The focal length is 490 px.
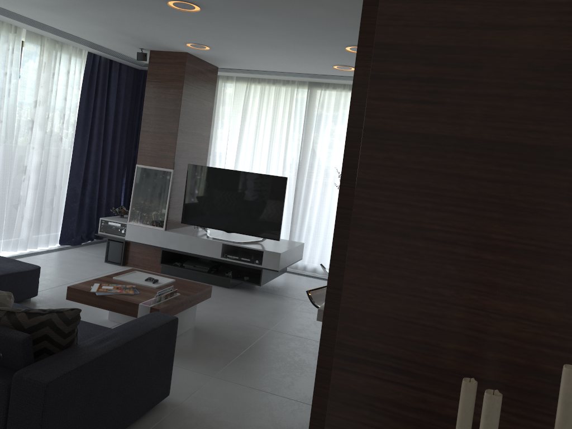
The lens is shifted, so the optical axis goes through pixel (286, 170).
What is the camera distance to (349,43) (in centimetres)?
429

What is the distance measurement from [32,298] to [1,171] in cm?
183

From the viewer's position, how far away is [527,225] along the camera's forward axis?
647 millimetres

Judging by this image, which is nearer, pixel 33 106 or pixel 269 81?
pixel 33 106

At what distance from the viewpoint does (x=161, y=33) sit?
15.9 feet

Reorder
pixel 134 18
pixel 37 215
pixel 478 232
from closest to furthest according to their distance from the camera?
pixel 478 232 → pixel 134 18 → pixel 37 215

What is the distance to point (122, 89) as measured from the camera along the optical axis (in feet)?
23.5

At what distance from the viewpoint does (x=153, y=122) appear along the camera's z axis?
18.8ft

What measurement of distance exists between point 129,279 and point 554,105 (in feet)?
12.8

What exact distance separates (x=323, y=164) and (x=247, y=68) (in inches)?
63.4

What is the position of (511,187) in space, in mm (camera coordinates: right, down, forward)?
(299, 23, 654)

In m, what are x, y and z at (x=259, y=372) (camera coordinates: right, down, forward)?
(-0.18, 1.39, 3.40)

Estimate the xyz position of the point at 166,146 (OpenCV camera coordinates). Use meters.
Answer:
(-1.38, -0.27, 5.68)

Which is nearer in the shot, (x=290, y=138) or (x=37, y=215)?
(x=37, y=215)

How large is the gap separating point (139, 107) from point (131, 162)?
0.84 meters

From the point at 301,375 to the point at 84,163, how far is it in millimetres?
4475

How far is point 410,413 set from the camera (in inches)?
27.2

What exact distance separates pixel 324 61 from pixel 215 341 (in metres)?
2.96

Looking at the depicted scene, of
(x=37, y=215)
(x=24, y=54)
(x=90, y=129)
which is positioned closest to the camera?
(x=24, y=54)

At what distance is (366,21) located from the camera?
7.94ft

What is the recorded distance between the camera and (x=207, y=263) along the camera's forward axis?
18.3 feet

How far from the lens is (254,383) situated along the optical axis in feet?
10.6

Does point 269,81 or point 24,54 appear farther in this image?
point 269,81
